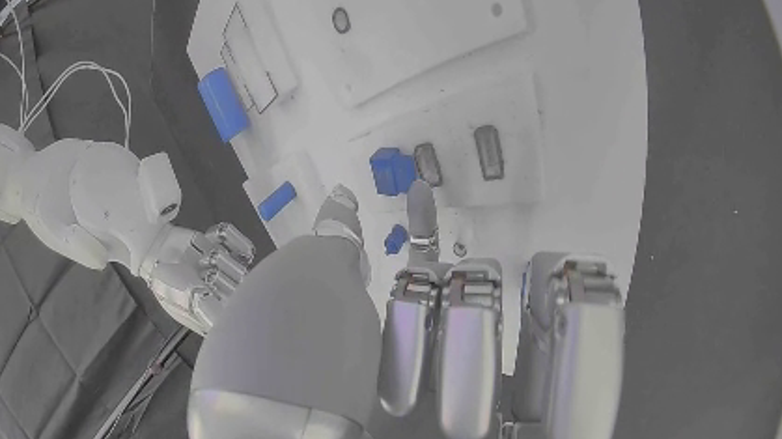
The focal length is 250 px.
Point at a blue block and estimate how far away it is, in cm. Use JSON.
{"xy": [226, 109], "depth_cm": 23.2}
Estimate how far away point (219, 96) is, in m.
0.22
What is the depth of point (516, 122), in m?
0.10
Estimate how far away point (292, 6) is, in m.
0.14
